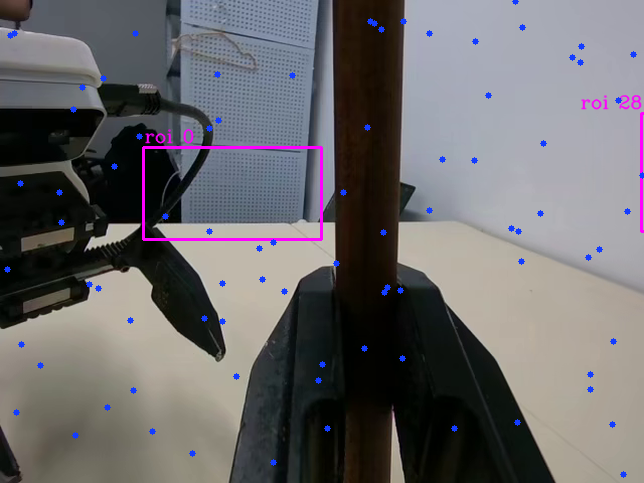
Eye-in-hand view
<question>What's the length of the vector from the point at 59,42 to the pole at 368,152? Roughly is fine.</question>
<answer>127 mm</answer>
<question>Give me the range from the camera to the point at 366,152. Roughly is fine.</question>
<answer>70 mm</answer>
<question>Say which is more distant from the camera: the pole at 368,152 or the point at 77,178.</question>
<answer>The point at 77,178</answer>
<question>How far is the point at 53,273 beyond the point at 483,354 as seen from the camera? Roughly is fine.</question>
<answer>93 mm</answer>
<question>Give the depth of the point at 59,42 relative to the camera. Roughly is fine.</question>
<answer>134 mm</answer>
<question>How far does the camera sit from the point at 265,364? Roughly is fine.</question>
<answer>65 mm</answer>
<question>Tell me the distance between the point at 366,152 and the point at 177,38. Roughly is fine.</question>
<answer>1254 mm</answer>
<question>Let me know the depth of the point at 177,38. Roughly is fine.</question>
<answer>1116 mm</answer>
